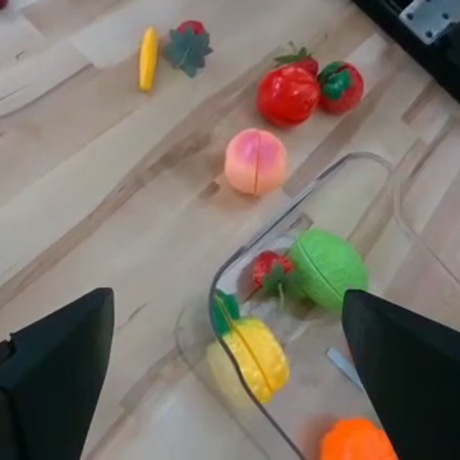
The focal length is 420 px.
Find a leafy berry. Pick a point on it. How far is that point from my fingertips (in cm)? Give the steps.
Where the fingertips would meet: at (231, 306), depth ~ 11.0 cm
Leafy berry: at (189, 41), depth ~ 36.1 cm
Ahead = object depth - fingertip depth = 36.1 - 11.0 = 25.1 cm
Right of the fingertips ~ -1.3 cm
Down from the fingertips ~ -18.8 cm
Total distance = sqrt(ahead**2 + right**2 + down**2) = sqrt(25.1**2 + (-1.3)**2 + (-18.8)**2) = 31.4 cm
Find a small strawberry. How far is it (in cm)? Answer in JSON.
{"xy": [266, 271], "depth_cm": 31.2}
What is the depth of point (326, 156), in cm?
39.7
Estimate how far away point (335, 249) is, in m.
0.306
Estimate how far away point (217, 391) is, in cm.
29.2
